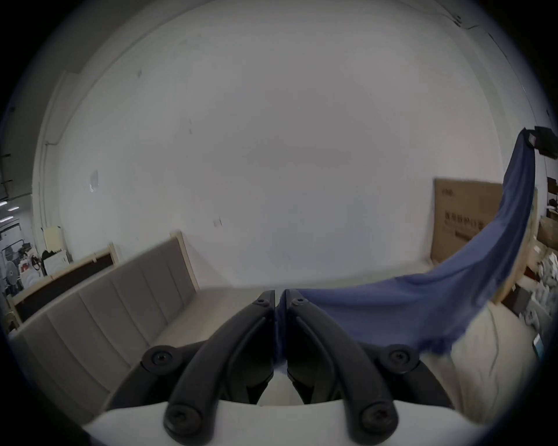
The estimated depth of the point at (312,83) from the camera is 65.2 cm.
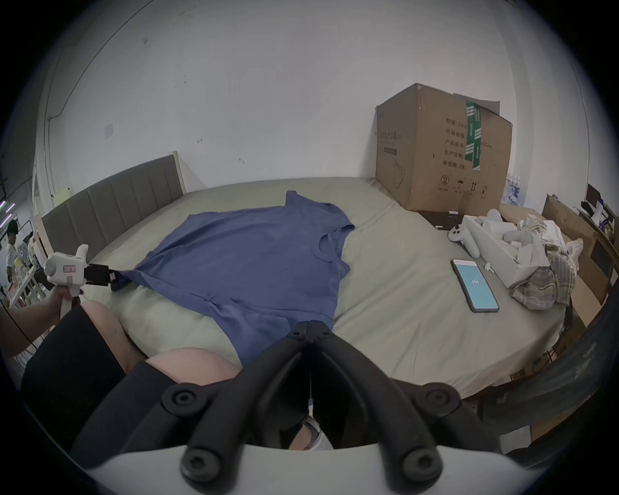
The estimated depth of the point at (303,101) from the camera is 92.7 cm.
